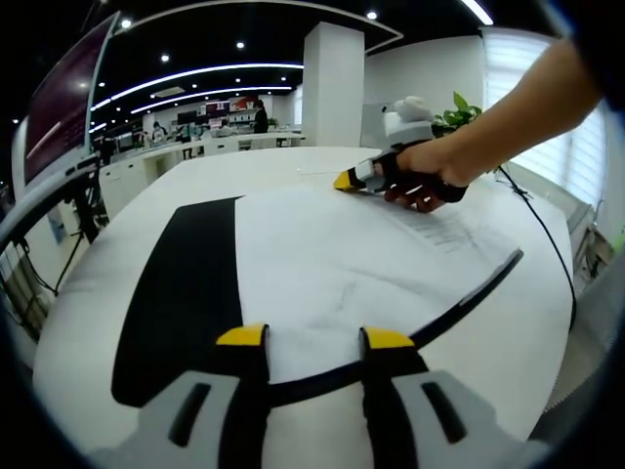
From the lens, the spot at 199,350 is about 101 mm away.
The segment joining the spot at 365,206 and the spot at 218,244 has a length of 200 mm.
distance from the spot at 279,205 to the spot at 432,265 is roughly 214 mm
